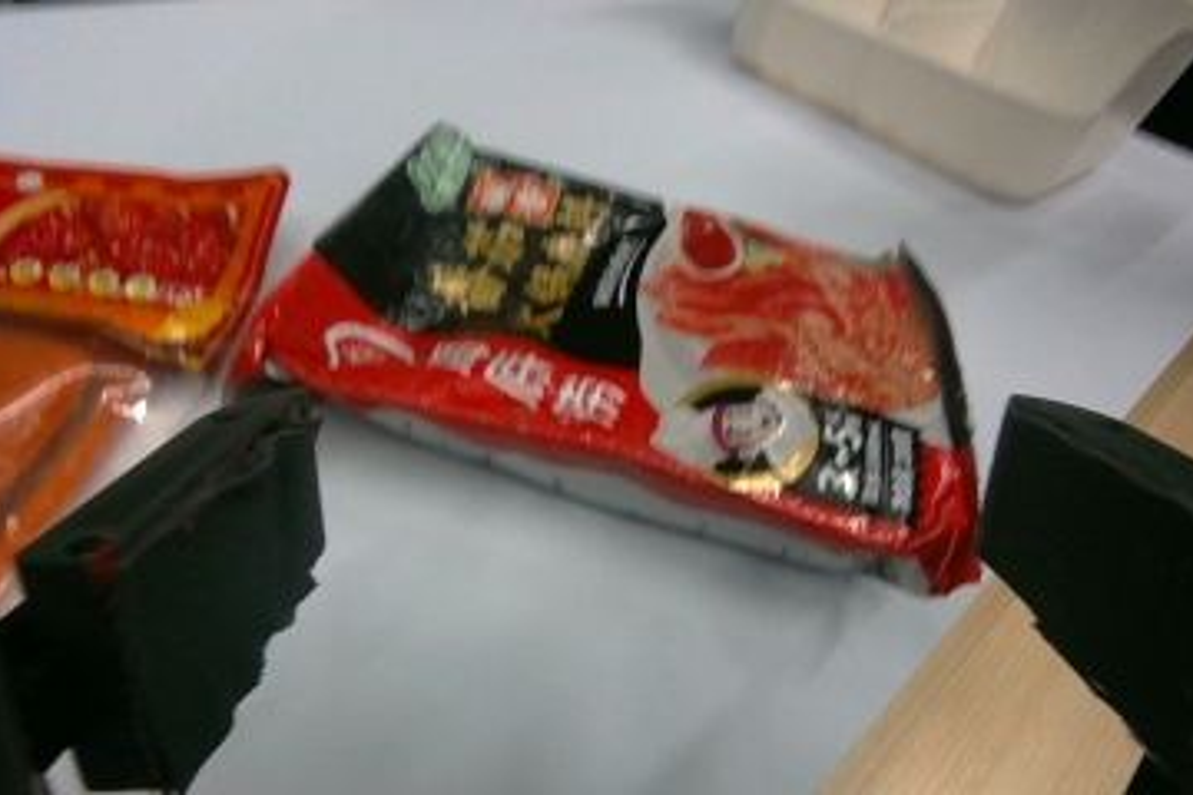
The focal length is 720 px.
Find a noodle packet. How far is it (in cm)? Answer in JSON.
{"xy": [627, 349], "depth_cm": 21.6}
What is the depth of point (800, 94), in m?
0.437
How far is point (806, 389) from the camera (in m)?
0.191
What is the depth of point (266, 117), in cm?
32.9
